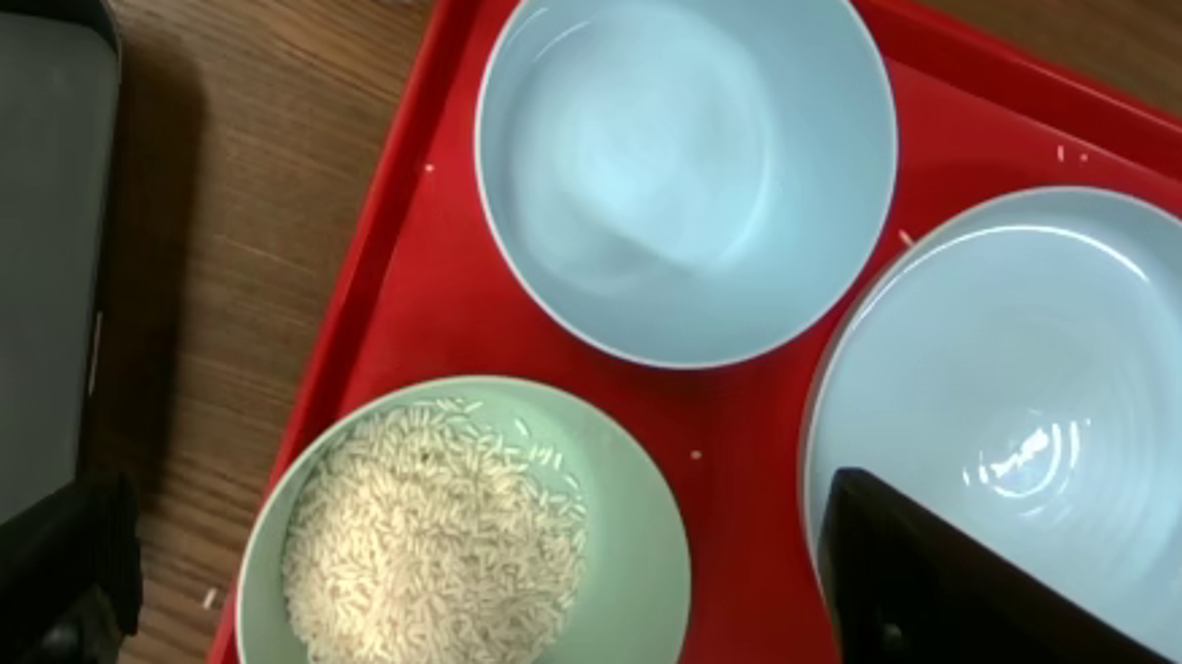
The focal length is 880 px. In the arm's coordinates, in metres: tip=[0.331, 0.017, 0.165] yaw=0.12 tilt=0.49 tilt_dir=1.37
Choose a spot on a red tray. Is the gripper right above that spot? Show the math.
Red tray: pixel (1010, 125)
Going straight down, the gripper lands at: (391, 318)
Gap right in the image ≈ 0.212 m
Gap up in the image ≈ 0.064 m
Image right, in the arm's axes = (cos(yaw), sin(yaw)) = (cos(0.12), sin(0.12)) = (0.993, 0.120)
Image up, in the arm's axes = (-sin(yaw), cos(yaw)) = (-0.120, 0.993)
Move = gap right × image right + gap up × image up = 0.212 × (0.993, 0.120) + 0.064 × (-0.120, 0.993) = (0.203, 0.089) m
New position = tip + move = (0.331, 0.017) + (0.203, 0.089) = (0.534, 0.106) m
Distance to move = √(0.203² + 0.089²) = 0.222 m
Lined up (within 0.02 m)? 0.222 ≥ 0.02, so no
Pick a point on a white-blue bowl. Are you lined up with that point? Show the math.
White-blue bowl: pixel (686, 136)
Going straight down, the gripper lands at: (391, 318)
Gap right in the image ≈ 0.093 m
Gap up in the image ≈ 0.057 m
Image right, in the arm's axes = (cos(yaw), sin(yaw)) = (cos(0.12), sin(0.12)) = (0.993, 0.120)
Image up, in the arm's axes = (-sin(yaw), cos(yaw)) = (-0.120, 0.993)
Move = gap right × image right + gap up × image up = 0.093 × (0.993, 0.120) + 0.057 × (-0.120, 0.993) = (0.086, 0.068) m
New position = tip + move = (0.331, 0.017) + (0.086, 0.068) = (0.417, 0.085) m
Distance to move = √(0.086² + 0.068²) = 0.110 m
Lined up (within 0.02 m)? 0.110 ≥ 0.02, so no
